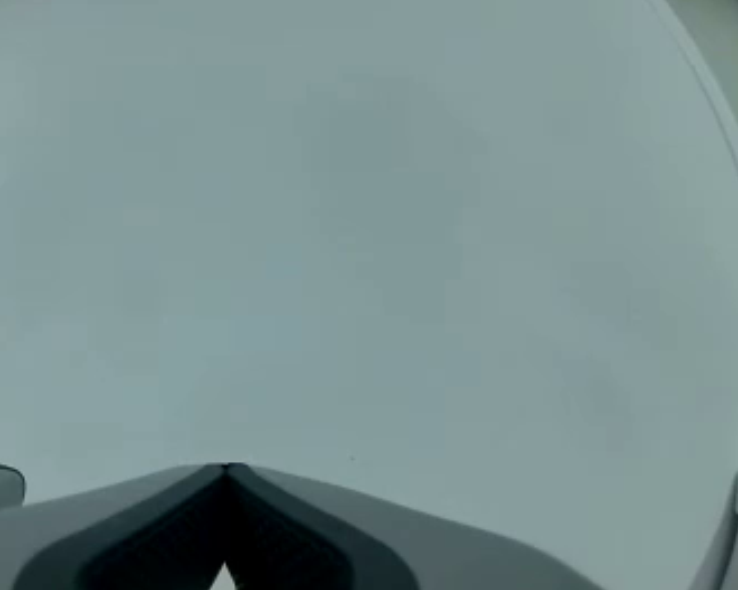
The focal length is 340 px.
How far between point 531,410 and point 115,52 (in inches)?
30.80

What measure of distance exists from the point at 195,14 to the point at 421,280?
0.534m

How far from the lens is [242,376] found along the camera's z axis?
0.349 metres

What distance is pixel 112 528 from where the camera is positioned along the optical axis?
0.050 metres

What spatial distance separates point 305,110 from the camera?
0.402 meters

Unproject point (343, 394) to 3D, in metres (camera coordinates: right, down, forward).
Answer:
(-0.024, 0.106, 0.363)

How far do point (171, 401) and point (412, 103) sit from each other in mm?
473

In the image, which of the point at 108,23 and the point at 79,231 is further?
the point at 108,23

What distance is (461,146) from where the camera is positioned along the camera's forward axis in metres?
0.423

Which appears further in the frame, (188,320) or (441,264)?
(441,264)

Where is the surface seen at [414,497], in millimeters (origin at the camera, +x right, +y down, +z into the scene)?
(63, 219, 360)

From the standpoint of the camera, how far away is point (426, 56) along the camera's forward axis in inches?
17.26

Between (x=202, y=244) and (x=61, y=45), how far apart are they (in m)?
0.539

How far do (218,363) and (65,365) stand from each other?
8.61 inches

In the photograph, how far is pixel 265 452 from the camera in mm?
341

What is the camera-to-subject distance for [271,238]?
1.226ft

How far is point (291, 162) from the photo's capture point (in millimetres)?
390

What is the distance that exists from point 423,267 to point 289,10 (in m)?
0.429

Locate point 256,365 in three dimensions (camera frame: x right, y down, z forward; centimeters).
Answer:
(-12.0, 7.8, 35.3)

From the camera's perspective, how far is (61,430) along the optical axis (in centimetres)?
29.7

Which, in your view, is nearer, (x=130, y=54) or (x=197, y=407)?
(x=197, y=407)
